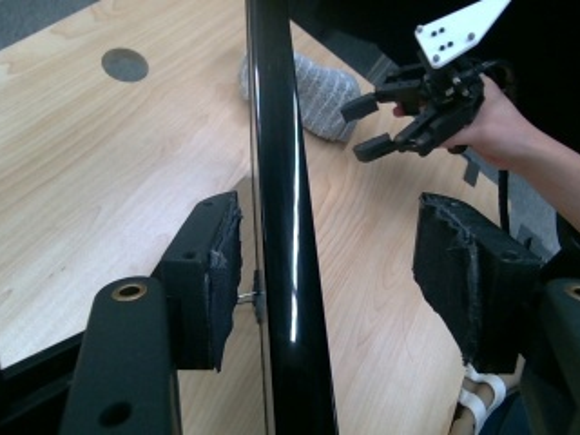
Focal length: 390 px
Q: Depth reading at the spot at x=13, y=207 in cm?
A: About 33.8 cm.
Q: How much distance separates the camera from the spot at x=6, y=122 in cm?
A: I'd estimate 36.5 cm.
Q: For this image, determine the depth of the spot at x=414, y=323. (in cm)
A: The camera is 44.2 cm from the spot at x=414, y=323.
